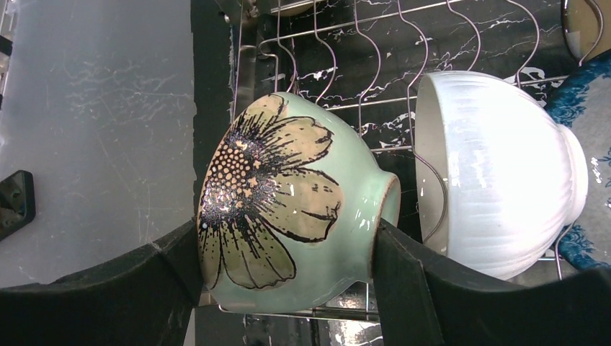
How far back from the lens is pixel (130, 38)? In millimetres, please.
446 mm
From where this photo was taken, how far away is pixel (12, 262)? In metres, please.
0.41 m
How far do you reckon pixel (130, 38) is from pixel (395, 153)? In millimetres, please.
413 mm
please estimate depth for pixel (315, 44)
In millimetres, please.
341 mm
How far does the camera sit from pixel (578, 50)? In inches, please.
9 in
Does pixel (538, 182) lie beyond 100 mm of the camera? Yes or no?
Yes
